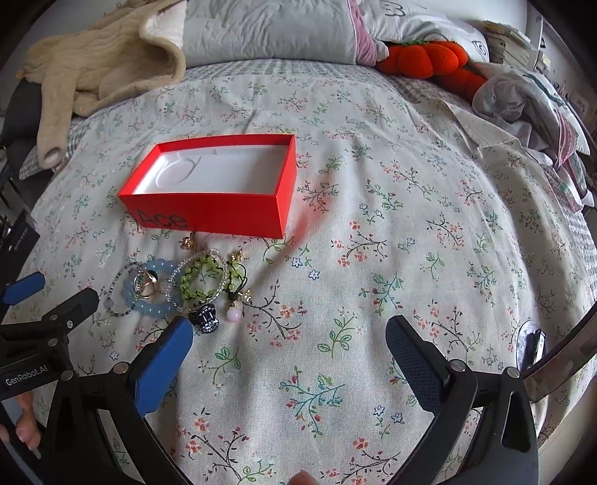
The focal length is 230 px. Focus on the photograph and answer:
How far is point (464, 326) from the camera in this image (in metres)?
0.16

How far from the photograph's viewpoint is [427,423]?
0.12 meters

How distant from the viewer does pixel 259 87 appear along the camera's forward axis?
1.252ft

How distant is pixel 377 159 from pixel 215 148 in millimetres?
210

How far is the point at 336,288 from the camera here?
0.627 ft

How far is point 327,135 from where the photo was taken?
307 millimetres

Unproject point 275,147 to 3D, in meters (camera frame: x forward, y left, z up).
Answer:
(0.223, 0.018, 0.110)

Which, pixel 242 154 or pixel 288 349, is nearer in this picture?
pixel 288 349

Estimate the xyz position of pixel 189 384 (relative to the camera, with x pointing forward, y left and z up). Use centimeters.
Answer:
(13.8, 7.6, -9.8)

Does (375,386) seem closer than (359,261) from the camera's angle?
Yes

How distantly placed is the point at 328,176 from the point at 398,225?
9.8 cm

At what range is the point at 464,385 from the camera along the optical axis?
4.9 centimetres

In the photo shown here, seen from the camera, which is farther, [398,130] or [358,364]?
[398,130]

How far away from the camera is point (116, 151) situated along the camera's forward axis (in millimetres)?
331

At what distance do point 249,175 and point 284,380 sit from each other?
183mm

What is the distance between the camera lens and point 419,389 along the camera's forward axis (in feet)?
0.22

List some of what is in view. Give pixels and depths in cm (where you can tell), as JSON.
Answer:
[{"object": "box", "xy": [209, 213], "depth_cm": 19.6}, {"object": "beige blanket", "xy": [105, 63]}, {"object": "orange plush pumpkin", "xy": [429, 56]}, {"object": "green bracelet", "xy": [202, 276]}, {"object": "clip", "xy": [205, 317], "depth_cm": 16.2}]

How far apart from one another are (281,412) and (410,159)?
1.120 feet
